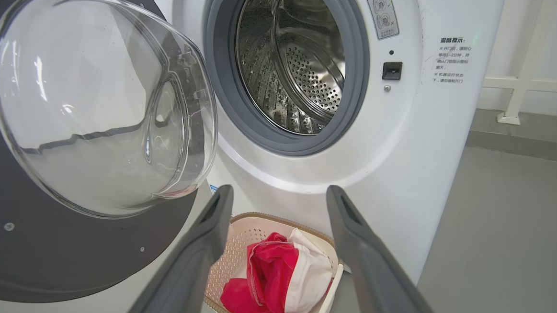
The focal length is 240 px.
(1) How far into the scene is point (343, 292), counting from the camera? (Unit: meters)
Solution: About 0.528 m
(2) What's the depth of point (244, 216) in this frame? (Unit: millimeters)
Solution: About 606 mm
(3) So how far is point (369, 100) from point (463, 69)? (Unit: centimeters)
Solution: About 11.7 cm
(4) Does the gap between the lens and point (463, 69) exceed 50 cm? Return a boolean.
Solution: False
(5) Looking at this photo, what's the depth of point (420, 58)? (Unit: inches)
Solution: About 11.6 in
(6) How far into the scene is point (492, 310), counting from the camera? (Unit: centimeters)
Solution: About 45.8 cm
